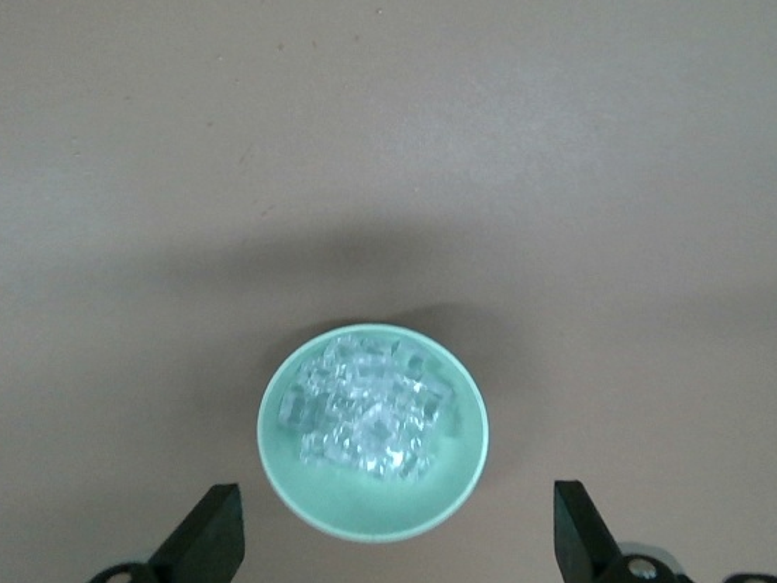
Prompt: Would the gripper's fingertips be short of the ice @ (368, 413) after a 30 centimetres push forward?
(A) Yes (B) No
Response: B

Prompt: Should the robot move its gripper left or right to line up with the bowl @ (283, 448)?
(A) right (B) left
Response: B

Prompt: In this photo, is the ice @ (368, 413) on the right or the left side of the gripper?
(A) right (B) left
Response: B

